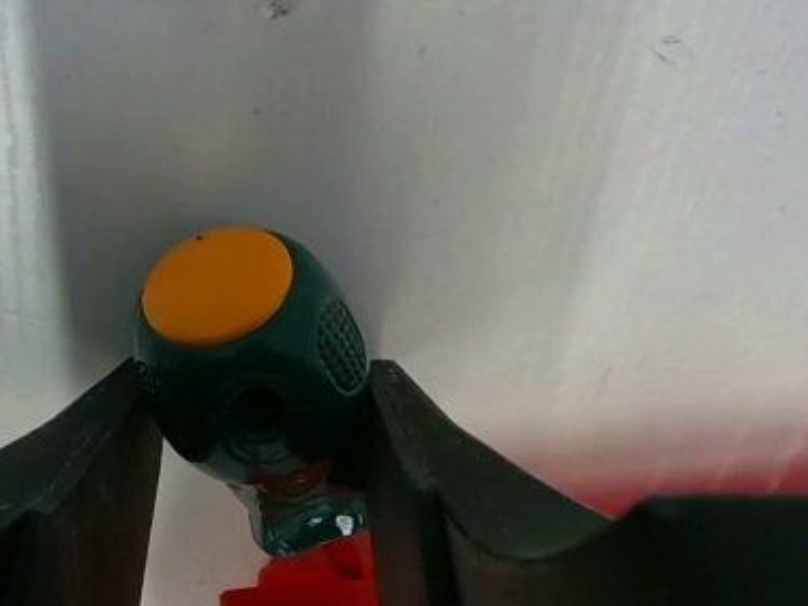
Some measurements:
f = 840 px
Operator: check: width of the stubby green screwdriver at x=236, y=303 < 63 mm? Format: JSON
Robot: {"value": true}
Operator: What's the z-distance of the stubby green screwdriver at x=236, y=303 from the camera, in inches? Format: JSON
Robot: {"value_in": 4.8}
